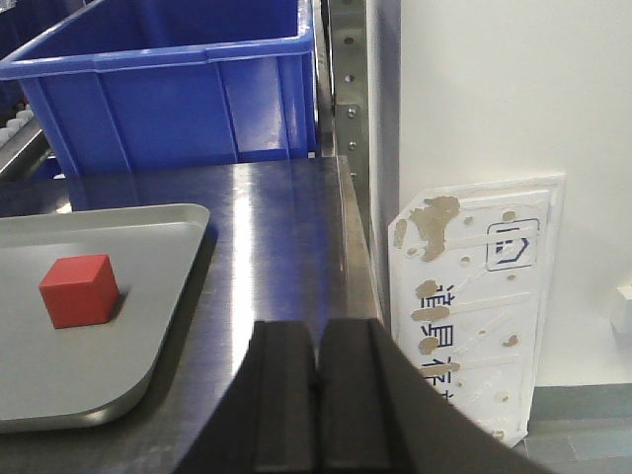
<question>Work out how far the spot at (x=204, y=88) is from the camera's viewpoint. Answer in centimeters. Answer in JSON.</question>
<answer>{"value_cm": 53.4}</answer>
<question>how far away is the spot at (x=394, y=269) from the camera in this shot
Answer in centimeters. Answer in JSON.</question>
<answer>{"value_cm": 88.6}</answer>
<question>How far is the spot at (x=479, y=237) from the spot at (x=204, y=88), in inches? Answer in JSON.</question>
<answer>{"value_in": 22.0}</answer>
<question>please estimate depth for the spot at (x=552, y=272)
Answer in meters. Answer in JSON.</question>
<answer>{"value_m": 0.923}</answer>
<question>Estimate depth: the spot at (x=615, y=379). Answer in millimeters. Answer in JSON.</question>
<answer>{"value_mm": 1073}</answer>
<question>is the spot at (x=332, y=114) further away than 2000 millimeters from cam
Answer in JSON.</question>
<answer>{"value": false}</answer>
